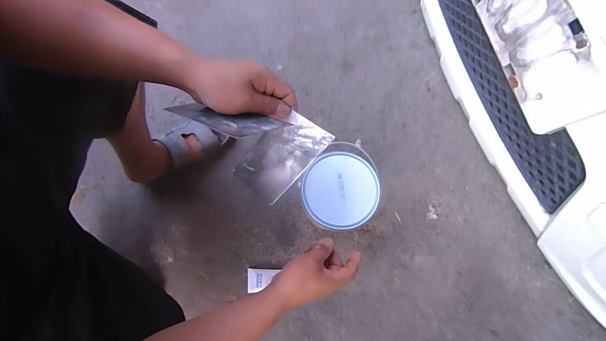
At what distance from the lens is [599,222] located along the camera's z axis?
0.501 meters

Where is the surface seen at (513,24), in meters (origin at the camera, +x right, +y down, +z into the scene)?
(0.394, -0.274, 0.538)

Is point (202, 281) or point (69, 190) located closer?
point (69, 190)

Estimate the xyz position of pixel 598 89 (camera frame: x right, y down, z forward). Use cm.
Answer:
(45.7, -12.5, 44.4)

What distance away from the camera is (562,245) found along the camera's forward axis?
601mm

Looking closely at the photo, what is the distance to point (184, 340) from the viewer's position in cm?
34.3

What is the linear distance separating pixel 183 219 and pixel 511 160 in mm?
814

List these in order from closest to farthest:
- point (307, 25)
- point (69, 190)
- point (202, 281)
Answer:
point (69, 190)
point (202, 281)
point (307, 25)

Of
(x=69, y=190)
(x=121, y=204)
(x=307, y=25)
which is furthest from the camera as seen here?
(x=307, y=25)

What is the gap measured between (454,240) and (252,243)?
0.499 meters

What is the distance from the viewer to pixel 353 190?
0.560m

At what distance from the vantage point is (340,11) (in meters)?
0.851

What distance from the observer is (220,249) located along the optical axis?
0.701m

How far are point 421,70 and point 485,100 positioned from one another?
0.205 meters

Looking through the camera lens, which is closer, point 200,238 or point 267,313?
point 267,313

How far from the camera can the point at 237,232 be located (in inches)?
27.95

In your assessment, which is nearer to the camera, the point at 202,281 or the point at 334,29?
the point at 202,281

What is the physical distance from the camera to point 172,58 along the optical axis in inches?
11.62

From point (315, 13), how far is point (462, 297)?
854 mm

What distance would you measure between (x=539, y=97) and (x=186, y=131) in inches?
29.23

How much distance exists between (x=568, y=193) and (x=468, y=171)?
20.5 centimetres

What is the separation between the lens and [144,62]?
0.297 m

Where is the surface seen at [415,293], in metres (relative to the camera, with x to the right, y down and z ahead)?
(0.267, 0.293, 0.685)
